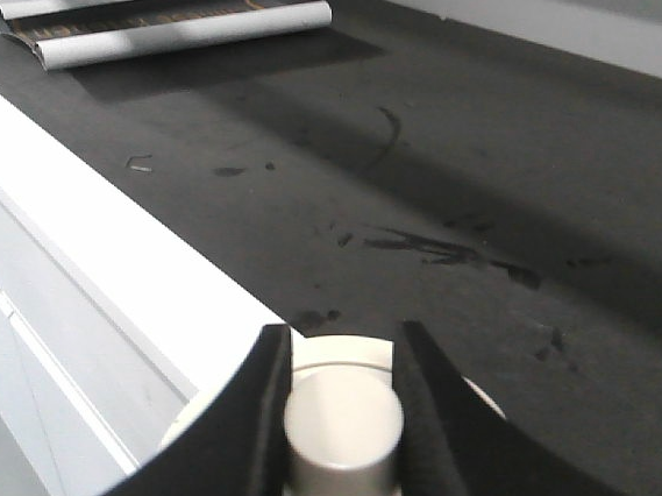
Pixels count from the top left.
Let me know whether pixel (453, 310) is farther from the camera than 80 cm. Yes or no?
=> no
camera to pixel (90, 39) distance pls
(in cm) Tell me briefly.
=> Relative to the camera, pixel (90, 39) sits at a depth of 67.3 cm.
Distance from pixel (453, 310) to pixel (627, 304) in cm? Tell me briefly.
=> The actual distance between pixel (627, 304) and pixel (453, 310) is close to 12.3 cm.
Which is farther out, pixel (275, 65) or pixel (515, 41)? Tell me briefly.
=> Between pixel (515, 41) and pixel (275, 65), the one that lies farther from the camera is pixel (515, 41).
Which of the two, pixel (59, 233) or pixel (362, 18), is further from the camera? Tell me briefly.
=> Between pixel (59, 233) and pixel (362, 18), the one lying at greater depth is pixel (362, 18).
